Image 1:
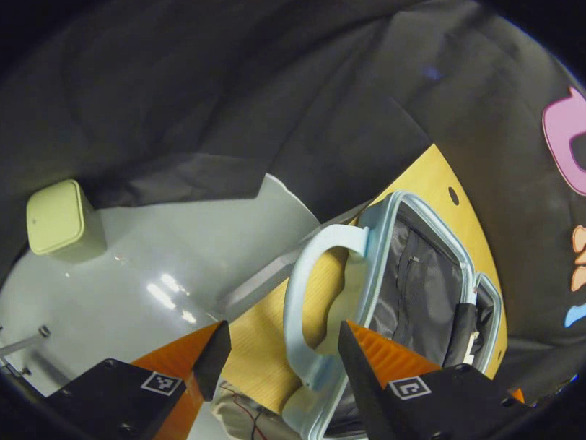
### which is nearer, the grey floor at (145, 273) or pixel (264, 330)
Pixel (264, 330).

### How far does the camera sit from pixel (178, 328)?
674 millimetres.

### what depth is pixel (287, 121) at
728 millimetres.

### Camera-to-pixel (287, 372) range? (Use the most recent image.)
154 millimetres.

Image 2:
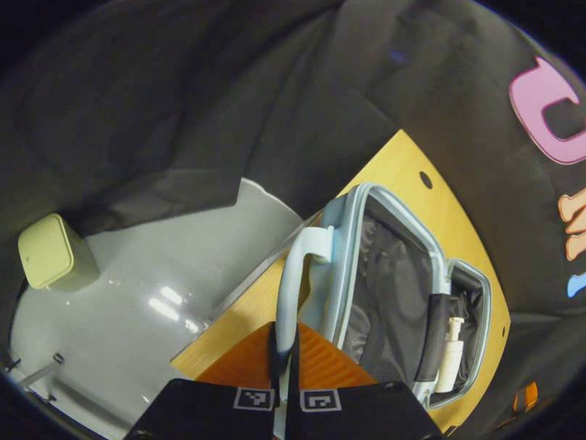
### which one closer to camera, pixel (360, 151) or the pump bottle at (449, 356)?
The pump bottle at (449, 356).

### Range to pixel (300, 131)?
777 millimetres.

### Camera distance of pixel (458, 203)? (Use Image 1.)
512 millimetres.

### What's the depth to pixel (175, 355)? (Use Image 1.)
82 millimetres.

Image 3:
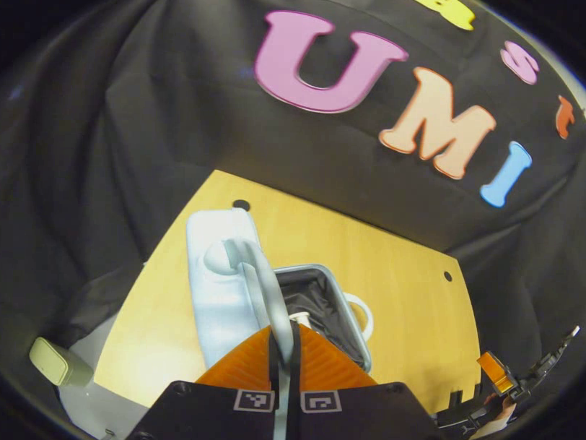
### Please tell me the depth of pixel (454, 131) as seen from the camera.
478 millimetres.

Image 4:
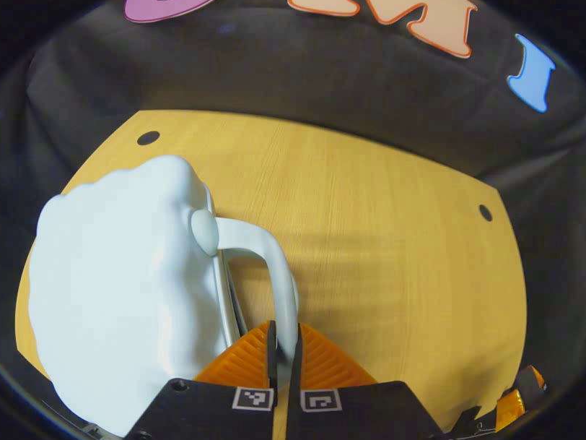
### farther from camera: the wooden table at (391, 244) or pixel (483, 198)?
Pixel (483, 198).

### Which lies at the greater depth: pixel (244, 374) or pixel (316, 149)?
Pixel (316, 149).

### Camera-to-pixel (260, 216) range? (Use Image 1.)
1021 millimetres.

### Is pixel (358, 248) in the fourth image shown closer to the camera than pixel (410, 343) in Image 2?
Nope.

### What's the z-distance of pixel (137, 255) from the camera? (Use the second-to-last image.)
945 millimetres.

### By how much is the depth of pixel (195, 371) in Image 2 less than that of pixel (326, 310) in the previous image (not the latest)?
325 millimetres.

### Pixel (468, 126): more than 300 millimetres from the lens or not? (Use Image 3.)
Yep.

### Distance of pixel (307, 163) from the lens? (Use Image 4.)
451 millimetres.

